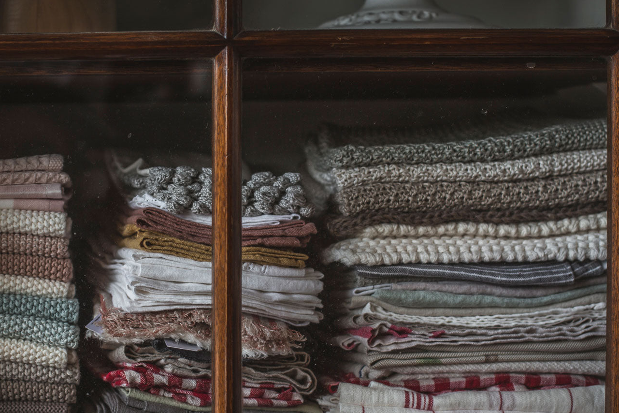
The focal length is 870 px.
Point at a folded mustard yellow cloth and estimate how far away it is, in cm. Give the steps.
Position in the image: (203, 250)
Edge pixels: (122, 239), (305, 261)
Apparent size = √((305 - 122)² + (261 - 239)²) = 184 px
Physical size ≈ 17.4 cm
Distance from the camera = focal length × physical size / apparent size = 870 × 17.4 / 184 = 82.3 cm
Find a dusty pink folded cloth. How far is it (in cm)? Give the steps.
Position in the image: (204, 231)
Edge pixels: (124, 220), (315, 232)
Apparent size = √((315 - 124)² + (232 - 220)²) = 191 px
Physical size ≈ 18.0 cm
Distance from the camera = focal length × physical size / apparent size = 870 × 18.0 / 191 = 82.0 cm
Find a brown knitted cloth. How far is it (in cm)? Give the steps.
Position in the image: (454, 216)
Edge pixels: (325, 223), (605, 209)
Apparent size = √((605 - 325)² + (223 - 209)²) = 280 px
Physical size ≈ 27.1 cm
Distance from the camera = focal length × physical size / apparent size = 870 × 27.1 / 280 = 84.2 cm
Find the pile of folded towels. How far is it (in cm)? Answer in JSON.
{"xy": [466, 290], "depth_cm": 84.4}
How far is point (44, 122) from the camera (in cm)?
82.5
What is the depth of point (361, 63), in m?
0.798
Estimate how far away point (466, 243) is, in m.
0.840
